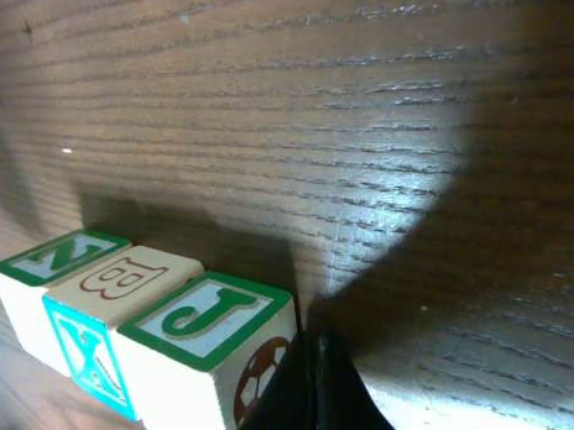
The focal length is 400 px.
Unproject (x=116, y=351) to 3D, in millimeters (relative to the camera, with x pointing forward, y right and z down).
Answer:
(93, -39, 31)

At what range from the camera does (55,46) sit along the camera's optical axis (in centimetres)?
11.3

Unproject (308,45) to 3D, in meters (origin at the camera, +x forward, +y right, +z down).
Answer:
(0.070, 0.004, -0.030)

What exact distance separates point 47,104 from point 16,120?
0.080 feet

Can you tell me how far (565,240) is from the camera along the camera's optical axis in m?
0.058

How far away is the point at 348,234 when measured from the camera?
3.16 inches

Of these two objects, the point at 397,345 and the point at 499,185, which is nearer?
the point at 499,185

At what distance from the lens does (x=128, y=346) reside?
89 millimetres

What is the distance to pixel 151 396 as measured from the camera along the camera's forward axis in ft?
0.301

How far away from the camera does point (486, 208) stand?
0.063 m

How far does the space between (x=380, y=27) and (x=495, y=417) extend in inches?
2.96

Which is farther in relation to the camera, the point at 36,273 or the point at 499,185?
the point at 36,273

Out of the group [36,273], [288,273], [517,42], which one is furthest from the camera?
[36,273]

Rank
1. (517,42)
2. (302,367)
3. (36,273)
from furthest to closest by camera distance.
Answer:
(36,273)
(302,367)
(517,42)

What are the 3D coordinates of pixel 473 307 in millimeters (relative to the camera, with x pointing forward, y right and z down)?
(70, 34, 17)

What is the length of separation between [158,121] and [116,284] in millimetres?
43

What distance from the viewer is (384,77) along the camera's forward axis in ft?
0.212

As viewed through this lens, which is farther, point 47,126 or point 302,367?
point 47,126

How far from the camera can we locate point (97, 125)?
0.116 metres

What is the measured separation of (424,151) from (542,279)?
0.092ft

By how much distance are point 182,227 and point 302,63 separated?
58mm

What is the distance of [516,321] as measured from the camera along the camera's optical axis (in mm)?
67
